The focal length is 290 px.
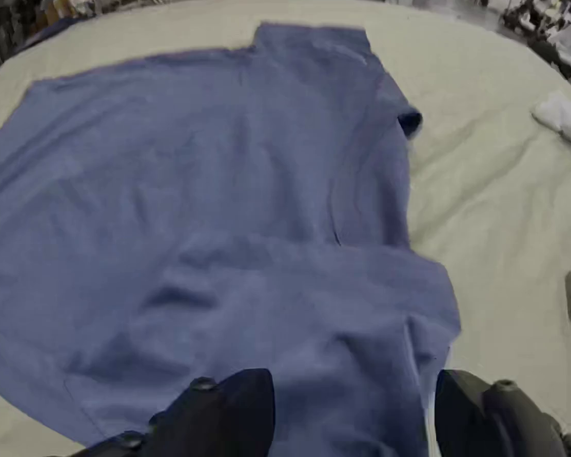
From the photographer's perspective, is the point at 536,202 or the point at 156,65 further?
the point at 156,65

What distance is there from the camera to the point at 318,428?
0.121 metres

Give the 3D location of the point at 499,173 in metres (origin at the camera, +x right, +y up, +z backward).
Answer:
(0.206, 0.059, -0.229)

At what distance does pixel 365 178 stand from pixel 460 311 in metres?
0.118

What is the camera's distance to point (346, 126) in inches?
10.00

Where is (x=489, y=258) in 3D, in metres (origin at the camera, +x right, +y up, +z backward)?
(0.148, -0.021, -0.177)

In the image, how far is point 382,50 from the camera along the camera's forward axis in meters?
0.397

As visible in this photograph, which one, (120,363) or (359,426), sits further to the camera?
(120,363)

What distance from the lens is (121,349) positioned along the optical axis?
0.146 metres

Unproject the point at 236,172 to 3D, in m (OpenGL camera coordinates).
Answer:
(-0.040, 0.044, -0.230)

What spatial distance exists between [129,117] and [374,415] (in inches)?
14.43

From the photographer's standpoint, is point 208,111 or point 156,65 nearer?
point 208,111

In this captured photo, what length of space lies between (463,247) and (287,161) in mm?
152

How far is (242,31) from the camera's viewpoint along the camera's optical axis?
45.5 cm

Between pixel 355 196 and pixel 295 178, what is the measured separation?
0.157ft

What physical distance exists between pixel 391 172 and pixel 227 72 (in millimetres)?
262

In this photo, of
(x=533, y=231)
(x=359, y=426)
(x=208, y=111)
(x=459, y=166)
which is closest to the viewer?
(x=359, y=426)

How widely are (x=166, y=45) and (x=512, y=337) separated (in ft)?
2.029

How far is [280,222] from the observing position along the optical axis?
19.7cm

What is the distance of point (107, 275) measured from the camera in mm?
177

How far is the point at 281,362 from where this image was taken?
140 millimetres

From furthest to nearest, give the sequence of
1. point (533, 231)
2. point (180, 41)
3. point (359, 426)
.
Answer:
point (180, 41)
point (533, 231)
point (359, 426)

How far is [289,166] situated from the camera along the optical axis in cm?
22.7
